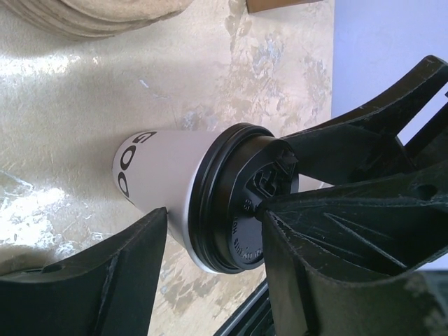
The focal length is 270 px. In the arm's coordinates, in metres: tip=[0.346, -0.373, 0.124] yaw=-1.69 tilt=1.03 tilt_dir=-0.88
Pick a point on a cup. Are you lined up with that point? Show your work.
Cup: pixel (161, 176)
Where the gripper would land if lowered straight down: (213, 215)
Error right in the image ≈ -0.011 m
Error up in the image ≈ 0.020 m
Image right, in the arm's axes = (cos(yaw), sin(yaw)) = (cos(-1.69), sin(-1.69)) = (-0.119, -0.993)
Image up, in the arm's axes = (-sin(yaw), cos(yaw)) = (0.993, -0.119)
Move = error right × image right + error up × image up = -0.011 × (-0.119, -0.993) + 0.020 × (0.993, -0.119) = (0.021, 0.009) m
Target = tip + move = (0.346, -0.373) + (0.021, 0.009) = (0.367, -0.364) m
Length of the move = √(0.021² + 0.009²) = 0.023 m
Lined up (within 0.02 m)? 0.023 ≥ 0.02, so no
